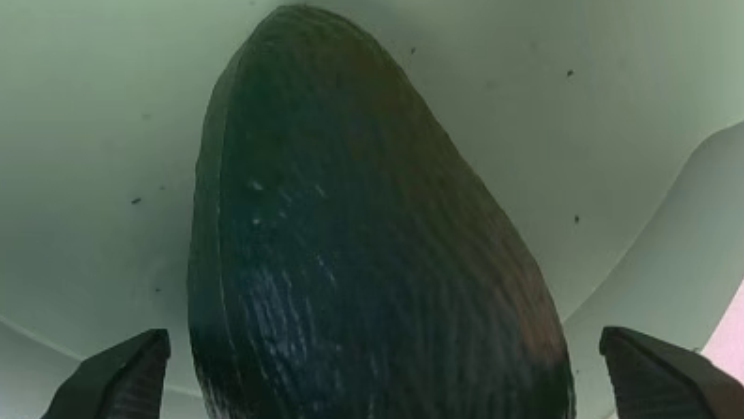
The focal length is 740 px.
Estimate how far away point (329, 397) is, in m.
0.097
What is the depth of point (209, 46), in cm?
13.5
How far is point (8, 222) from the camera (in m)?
0.139
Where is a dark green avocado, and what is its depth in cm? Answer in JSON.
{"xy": [380, 342], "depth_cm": 9.6}
